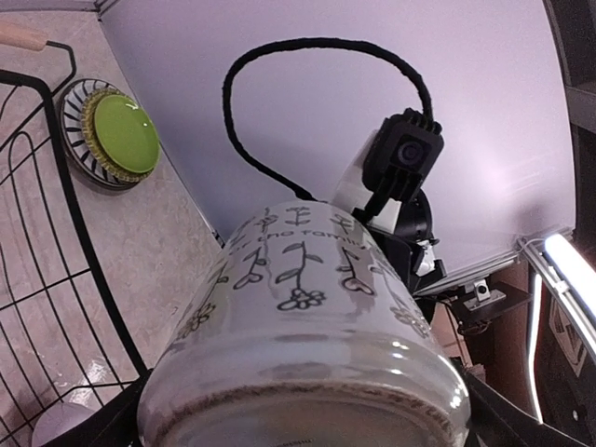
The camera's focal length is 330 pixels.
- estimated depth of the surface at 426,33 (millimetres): 563
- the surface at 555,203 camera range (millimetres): 704
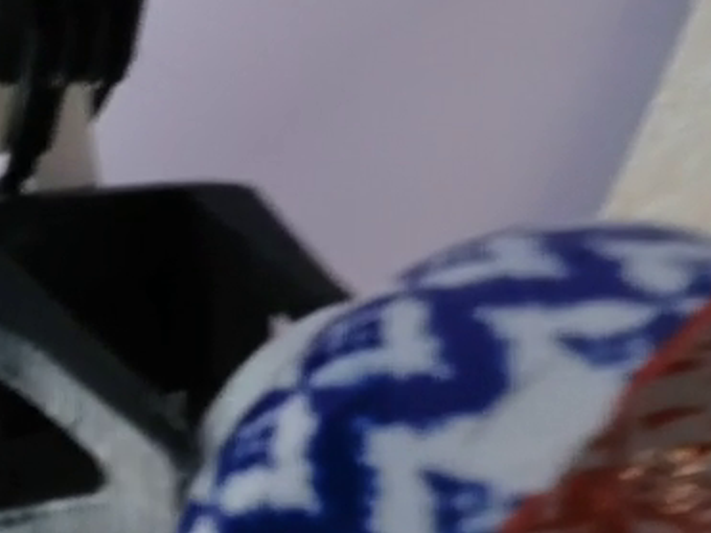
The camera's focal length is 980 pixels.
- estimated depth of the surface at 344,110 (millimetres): 624
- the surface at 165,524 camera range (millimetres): 129
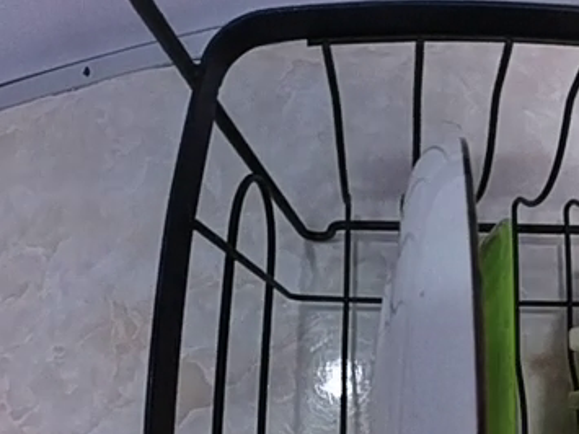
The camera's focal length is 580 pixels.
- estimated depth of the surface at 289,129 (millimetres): 316
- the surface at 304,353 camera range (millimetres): 277
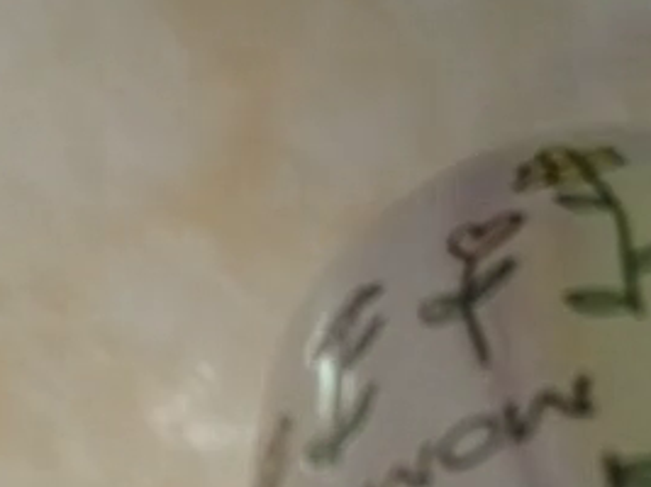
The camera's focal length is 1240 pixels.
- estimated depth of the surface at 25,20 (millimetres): 232
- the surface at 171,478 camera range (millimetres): 244
